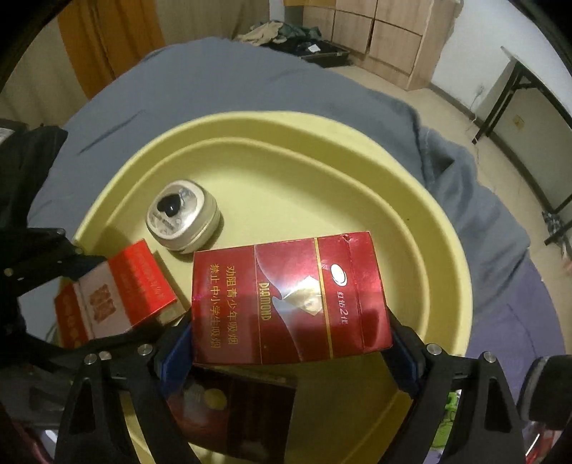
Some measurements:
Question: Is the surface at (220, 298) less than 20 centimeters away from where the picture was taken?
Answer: yes

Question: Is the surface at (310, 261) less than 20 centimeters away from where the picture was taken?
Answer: yes

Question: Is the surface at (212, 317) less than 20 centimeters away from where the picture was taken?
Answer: yes

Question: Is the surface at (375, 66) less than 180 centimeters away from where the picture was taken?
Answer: yes

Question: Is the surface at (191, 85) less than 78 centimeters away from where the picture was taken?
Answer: yes

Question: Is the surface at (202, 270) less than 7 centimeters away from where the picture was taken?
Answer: no

